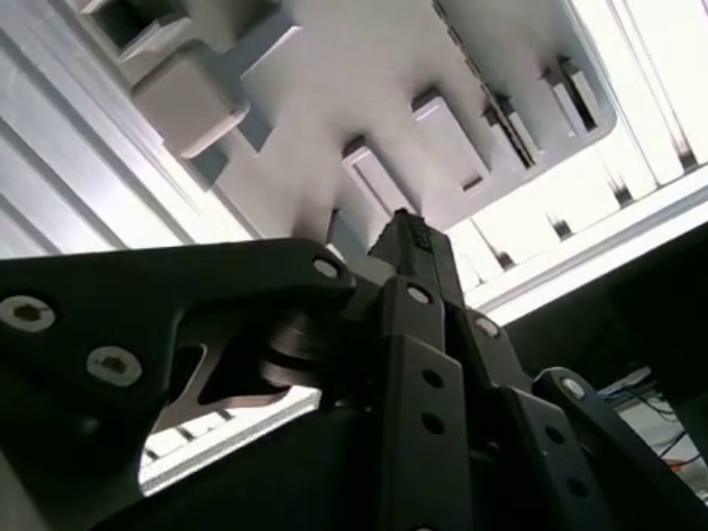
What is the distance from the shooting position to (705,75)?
32.8 cm

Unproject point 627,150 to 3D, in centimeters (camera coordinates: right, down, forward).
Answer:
(15.6, -6.5, 35.1)

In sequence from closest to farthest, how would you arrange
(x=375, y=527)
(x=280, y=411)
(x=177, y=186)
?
(x=375, y=527)
(x=177, y=186)
(x=280, y=411)

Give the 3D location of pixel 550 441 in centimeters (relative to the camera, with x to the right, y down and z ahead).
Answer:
(3.0, 2.7, 9.2)

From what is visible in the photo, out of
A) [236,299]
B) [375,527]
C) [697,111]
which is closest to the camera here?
[375,527]

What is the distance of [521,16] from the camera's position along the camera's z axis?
31.4cm

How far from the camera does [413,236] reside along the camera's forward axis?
0.517 ft

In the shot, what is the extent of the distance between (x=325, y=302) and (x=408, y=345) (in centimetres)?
1.9

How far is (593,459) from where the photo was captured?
0.107 meters

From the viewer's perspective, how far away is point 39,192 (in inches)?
15.24

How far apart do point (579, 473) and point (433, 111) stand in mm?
266

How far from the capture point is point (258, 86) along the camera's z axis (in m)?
0.339

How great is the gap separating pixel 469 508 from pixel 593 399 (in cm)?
5.7

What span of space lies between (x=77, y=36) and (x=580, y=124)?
0.888 feet

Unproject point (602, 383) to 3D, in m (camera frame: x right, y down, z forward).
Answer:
(0.508, 0.241, 1.241)

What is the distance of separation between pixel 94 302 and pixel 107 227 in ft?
1.103

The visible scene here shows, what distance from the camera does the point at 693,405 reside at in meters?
1.056

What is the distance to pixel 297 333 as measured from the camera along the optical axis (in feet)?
0.366

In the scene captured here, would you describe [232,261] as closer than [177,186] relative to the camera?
Yes

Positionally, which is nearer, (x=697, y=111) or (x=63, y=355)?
(x=63, y=355)

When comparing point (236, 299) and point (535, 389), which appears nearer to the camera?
point (236, 299)

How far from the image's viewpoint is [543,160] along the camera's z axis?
0.349m

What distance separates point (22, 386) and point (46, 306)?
12 mm
